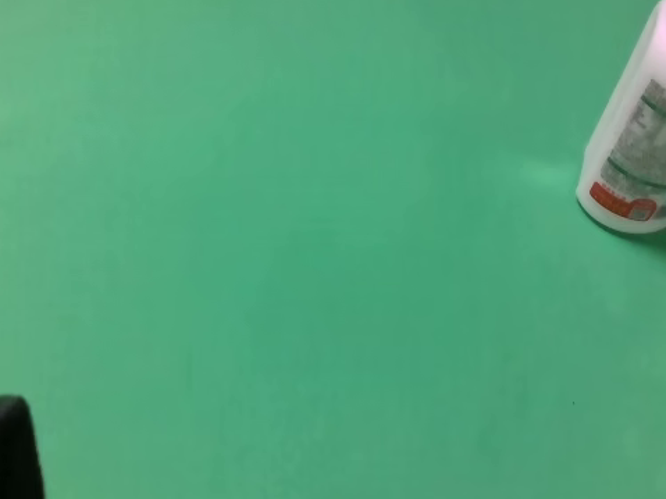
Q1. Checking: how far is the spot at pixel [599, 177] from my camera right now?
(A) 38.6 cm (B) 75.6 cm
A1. (A)

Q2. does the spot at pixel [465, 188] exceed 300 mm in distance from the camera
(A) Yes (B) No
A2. (A)

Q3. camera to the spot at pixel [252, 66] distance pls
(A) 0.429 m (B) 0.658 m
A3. (A)

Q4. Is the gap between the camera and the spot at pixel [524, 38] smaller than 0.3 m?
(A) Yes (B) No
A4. (B)

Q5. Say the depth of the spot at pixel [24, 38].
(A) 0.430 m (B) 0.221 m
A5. (A)

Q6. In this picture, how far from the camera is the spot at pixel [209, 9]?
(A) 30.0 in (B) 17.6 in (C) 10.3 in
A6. (B)

